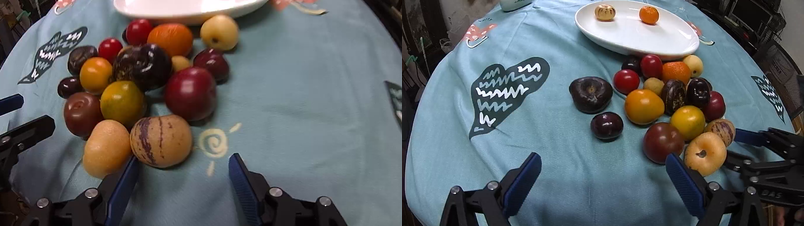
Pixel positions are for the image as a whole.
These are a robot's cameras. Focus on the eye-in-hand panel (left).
<question>How wide does the hand have to open to take the striped pepino melon @ (162, 141)? Tell me briefly.</question>
<answer>3.9 centimetres wide.</answer>
<question>How far away does the striped pepino melon @ (162, 141) sit from the point where this was shot? Tell me briefly.</question>
<answer>I'd estimate 10.2 centimetres.</answer>
